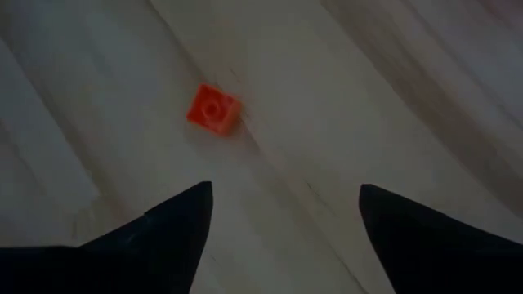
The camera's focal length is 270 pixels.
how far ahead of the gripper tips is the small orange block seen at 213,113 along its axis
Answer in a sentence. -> Moving straight along its axis, the tool tip reaches the level of the small orange block seen at 213,113 after 10.6 cm.
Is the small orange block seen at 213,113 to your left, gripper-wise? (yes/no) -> Yes
